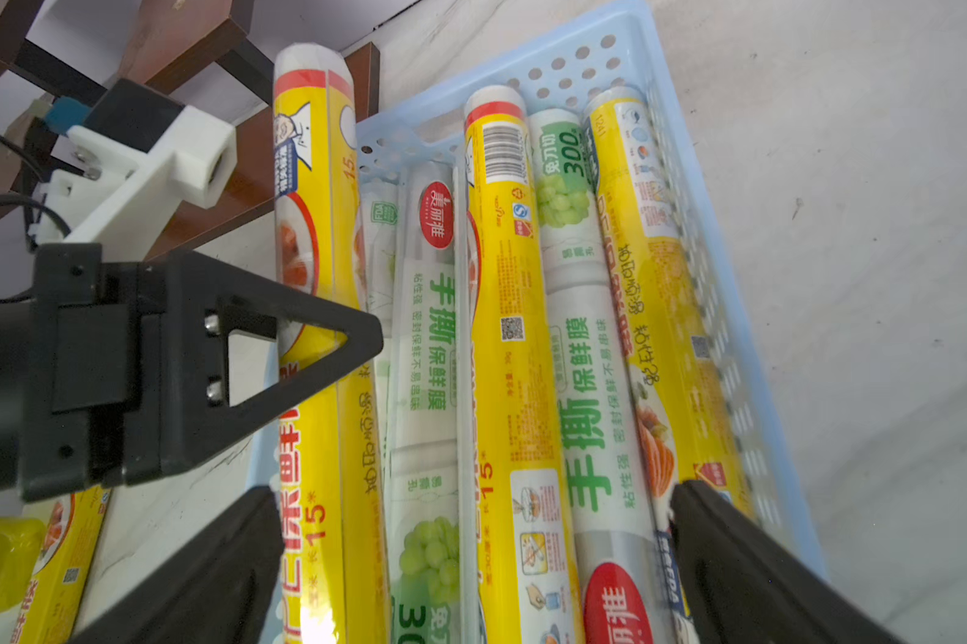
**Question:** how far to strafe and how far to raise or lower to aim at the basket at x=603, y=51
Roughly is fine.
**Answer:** 8 cm right and 9 cm up

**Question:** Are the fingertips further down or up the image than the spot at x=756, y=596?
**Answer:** up

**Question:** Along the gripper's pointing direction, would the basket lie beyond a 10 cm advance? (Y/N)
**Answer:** Y

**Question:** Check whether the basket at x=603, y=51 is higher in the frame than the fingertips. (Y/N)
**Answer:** Y

